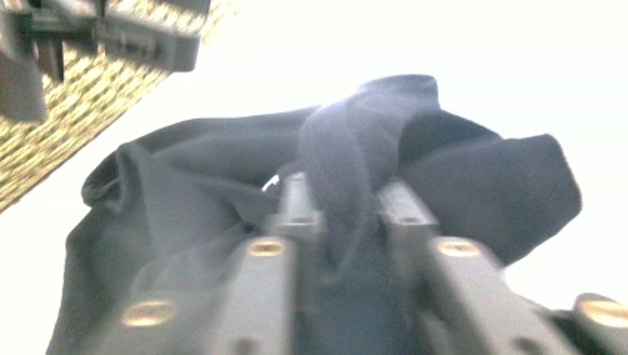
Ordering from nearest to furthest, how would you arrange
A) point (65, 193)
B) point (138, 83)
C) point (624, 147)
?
1. point (624, 147)
2. point (65, 193)
3. point (138, 83)

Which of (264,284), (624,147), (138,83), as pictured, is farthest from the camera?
(138,83)

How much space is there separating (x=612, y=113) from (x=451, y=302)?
174 millimetres

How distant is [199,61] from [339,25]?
15.0cm

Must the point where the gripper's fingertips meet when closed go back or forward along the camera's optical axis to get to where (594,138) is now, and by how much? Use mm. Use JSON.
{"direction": "forward", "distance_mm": 48}

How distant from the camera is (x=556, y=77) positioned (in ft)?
0.62

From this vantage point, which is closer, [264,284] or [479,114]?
[264,284]

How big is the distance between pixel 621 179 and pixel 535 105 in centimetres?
5.7

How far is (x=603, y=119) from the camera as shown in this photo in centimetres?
16.5

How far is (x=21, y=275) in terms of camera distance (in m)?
0.22

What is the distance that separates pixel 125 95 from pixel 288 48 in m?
0.16

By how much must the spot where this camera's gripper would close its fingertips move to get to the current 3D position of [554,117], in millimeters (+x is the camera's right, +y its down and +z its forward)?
(123, -39, 62)

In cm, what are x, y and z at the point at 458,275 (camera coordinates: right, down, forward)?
(2.9, 2.0, 6.3)

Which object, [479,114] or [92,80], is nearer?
[479,114]

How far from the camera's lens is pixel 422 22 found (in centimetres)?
26.1

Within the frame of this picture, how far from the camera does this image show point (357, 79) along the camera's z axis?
0.24m

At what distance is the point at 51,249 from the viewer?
231 millimetres

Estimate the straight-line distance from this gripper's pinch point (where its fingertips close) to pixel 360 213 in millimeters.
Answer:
22

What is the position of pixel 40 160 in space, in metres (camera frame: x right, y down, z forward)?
(-0.239, -0.014, 0.279)

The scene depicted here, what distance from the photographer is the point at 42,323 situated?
0.20m

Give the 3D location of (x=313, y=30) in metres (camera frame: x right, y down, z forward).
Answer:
(0.000, -0.140, 0.306)

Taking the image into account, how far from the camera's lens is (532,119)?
0.18 m

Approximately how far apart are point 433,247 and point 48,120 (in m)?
0.33

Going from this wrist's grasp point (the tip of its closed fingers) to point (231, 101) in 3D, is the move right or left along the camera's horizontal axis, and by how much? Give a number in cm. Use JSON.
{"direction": "left", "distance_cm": 7.9}

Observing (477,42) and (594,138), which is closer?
(594,138)

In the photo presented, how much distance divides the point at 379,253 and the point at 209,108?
0.760 ft

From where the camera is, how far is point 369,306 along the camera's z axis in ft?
0.28
